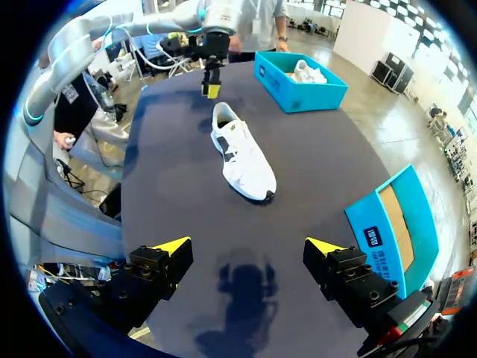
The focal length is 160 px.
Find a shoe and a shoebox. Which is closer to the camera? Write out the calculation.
Shoe: at (247, 171), depth ≈ 36.0 cm
Shoebox: at (294, 97), depth ≈ 48.8 cm
Depths: 36.0 < 48.8
Answer: shoe
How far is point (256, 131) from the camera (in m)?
0.505
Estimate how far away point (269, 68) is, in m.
0.524
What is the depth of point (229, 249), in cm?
34.6
